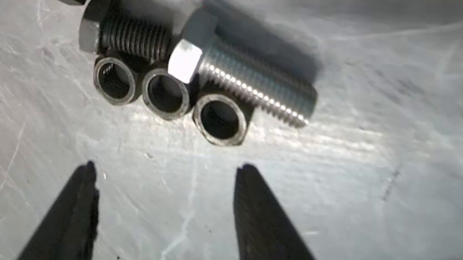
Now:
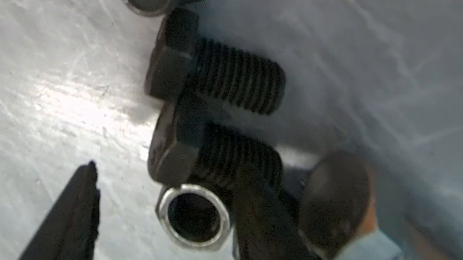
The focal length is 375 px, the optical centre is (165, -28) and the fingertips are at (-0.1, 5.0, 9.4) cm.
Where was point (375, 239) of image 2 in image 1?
[183, 46]
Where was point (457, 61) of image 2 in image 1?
out of view
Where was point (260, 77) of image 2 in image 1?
out of view
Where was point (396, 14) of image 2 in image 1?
out of view
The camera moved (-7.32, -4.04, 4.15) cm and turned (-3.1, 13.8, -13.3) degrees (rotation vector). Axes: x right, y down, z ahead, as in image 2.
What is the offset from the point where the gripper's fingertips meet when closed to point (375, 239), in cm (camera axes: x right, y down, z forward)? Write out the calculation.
Same point in image 1: (183, 46)
Lens distortion: small
With the camera's turn undone = (183, 46) rotated by (3.1, -13.8, 13.3) degrees = (77, 18)
Disparity in x = 77 - 375 = -298 px
Pixels from centre = 77 - 165 = -88 px
Depth = (focal length × move right - pixels from centre × move ahead) / disparity = (375 × (-7.32) - (-88) × 4.15) / (-298) = (-2745 - (-365.2)) / (-298) = -2379.8 / (-298) = 8.0 cm
Right of the camera ≈ 4.5 cm
Down from the camera ≈ 5.4 cm
From the fingertips = (right, down, depth) - fingertips = (4.5, 5.4, 8.0) - (-0.1, 5.0, 9.4) = (4.6, 0.4, -1.4) cm
Is that point where the fingertips would close? maybe
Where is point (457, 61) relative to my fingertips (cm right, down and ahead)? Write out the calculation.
Same point in image 1: out of view, so can't triangulate
Depth by eye ≈ 9.3 cm
Right of the camera = (x - centre x) × depth / focal length = (457 - 165) × 9.3 / 375 = 7.2 cm
Down from the camera = (y - centre y) × depth / focal length = (61 - (-28)) × 9.3 / 375 = 2.2 cm
From the fingertips = (right, down, depth) - fingertips = (7.2, 2.2, 9.3) - (-0.1, 5.0, 9.4) = (7.3, -2.8, -0.1) cm
Is that point where the fingertips would close? no
